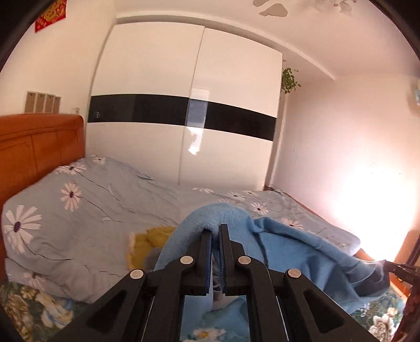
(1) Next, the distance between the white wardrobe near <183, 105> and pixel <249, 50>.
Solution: ~1.0m
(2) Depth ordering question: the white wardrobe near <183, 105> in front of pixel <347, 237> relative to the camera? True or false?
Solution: False
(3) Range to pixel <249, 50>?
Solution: ~1.3m
